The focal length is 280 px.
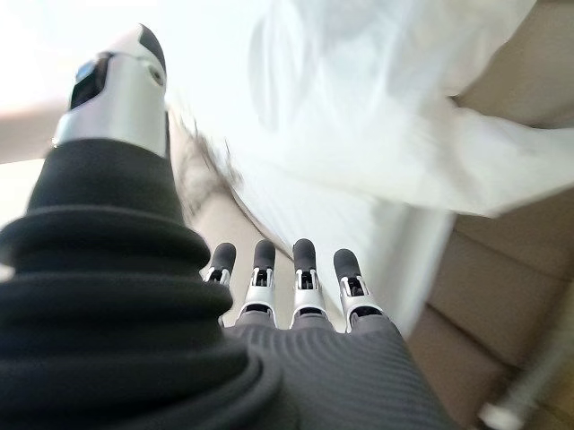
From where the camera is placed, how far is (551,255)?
37.1cm

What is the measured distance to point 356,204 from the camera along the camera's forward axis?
432 mm

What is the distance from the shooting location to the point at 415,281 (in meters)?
0.457

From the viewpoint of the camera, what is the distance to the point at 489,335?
18.24 inches

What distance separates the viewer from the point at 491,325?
0.457 m

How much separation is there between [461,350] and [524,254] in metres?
0.228

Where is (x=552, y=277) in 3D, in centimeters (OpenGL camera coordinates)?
(37.1, -10.4, -37.5)

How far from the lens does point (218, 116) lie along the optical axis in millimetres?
734

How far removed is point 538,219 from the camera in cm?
37.1

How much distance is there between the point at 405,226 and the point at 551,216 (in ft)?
0.542

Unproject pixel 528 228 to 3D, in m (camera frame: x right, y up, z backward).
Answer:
(0.344, -0.041, -0.381)

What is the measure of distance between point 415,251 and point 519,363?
23.6cm

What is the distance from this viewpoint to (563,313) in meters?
0.378

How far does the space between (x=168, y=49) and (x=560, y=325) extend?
842 mm

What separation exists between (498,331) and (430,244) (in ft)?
0.599

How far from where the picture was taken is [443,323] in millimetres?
526

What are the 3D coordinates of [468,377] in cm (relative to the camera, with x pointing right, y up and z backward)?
(35.7, -32.2, -51.4)

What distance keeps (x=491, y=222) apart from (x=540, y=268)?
0.078 meters
